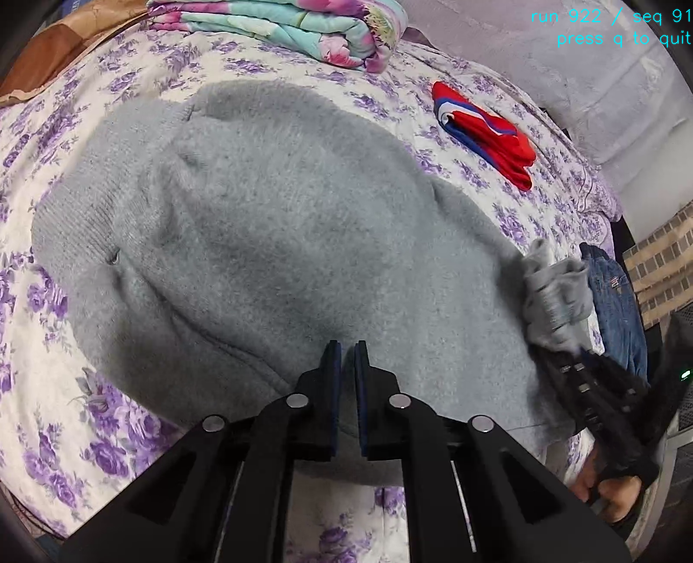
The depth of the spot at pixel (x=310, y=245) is 4.4 inches.
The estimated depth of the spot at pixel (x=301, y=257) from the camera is 4.2 inches.
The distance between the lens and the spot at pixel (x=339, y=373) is 3.7 inches.
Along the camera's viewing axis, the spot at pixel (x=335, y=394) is 3.2 inches out.
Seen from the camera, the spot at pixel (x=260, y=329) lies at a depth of 3.8 inches.
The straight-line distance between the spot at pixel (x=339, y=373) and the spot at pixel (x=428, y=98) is 18.7 inches.
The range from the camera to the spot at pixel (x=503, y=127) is 14.5 inches.
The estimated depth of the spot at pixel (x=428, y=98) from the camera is 14.5 inches.
